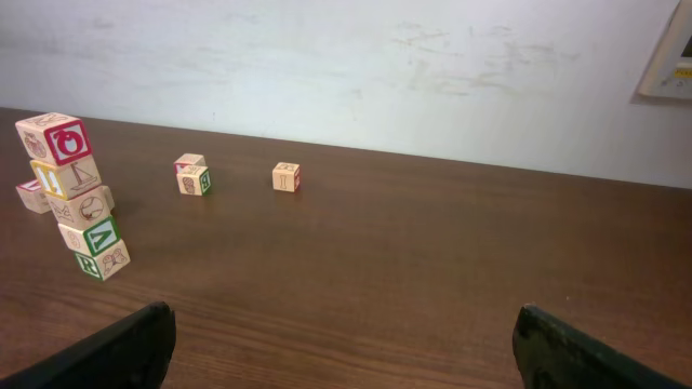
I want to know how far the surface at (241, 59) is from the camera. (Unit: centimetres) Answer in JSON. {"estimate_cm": 59.4}
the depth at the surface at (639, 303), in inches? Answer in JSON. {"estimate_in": 13.5}
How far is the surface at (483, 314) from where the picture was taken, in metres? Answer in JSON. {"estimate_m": 0.321}
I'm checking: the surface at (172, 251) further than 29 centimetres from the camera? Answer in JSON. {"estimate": true}
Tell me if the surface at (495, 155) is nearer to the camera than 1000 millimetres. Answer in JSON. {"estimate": true}
